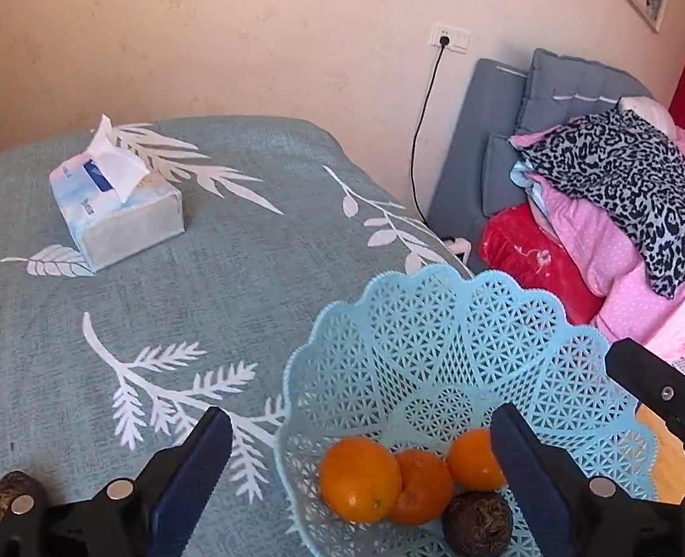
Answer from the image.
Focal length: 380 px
**How far away from the viewer does the large orange at (360, 479) sit, in centimeters? No need to be exact.**
~14 centimeters.

**How far does the camera sit from the bed at (364, 228), in centimeters? No need to be exact.**
~36 centimeters.

**Distance from camera: which is greater, the basket at (489, 344) or the dark brown round fruit at (477, 526)?**
The basket.

**distance camera the surface at (288, 490)
I need it in centimeters. No need to be exact.**
~13 centimeters.

**distance from camera to the tissue box at (117, 207), in centimeters? No need to be exact.**
~25 centimeters.

**Determine the additional camera distance of the surface at (598, 266) over the surface at (349, 196). I need it in centimeters. No need to be exact.**
~61 centimeters.

**Is the surface at (594, 253) nearer the camera than the surface at (212, 362), or is it the reverse?**
The surface at (212, 362).

